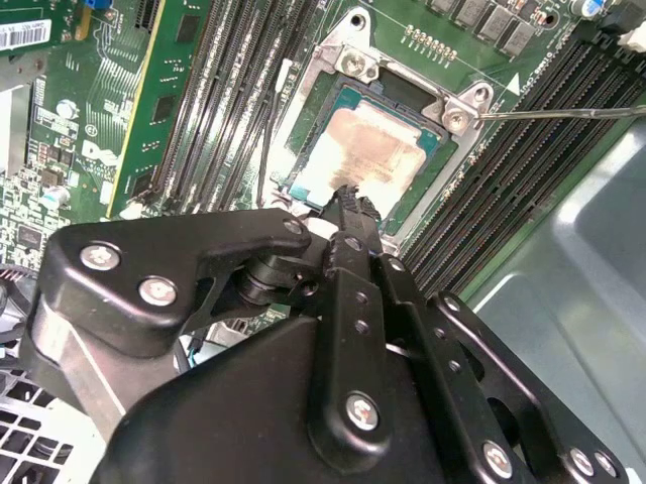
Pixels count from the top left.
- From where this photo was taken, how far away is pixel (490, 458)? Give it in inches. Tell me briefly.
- The depth of pixel (490, 458) is 2.5in.
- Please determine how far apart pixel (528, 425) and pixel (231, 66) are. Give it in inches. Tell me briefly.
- The 3D distance between pixel (528, 425) and pixel (231, 66) comes to 5.9in.
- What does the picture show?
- A black robotic gripper reaches over a green computer motherboard, near a processor seated in its socket with rows of memory slots on both sides.
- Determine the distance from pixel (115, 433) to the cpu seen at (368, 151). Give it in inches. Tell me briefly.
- Measured point to point, pixel (115, 433) and the cpu seen at (368, 151) are 5.3in apart.
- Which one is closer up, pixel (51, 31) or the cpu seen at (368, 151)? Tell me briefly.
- Depth-wise, of pixel (51, 31) and the cpu seen at (368, 151), the nearer is pixel (51, 31).
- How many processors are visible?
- There is one processor visible.
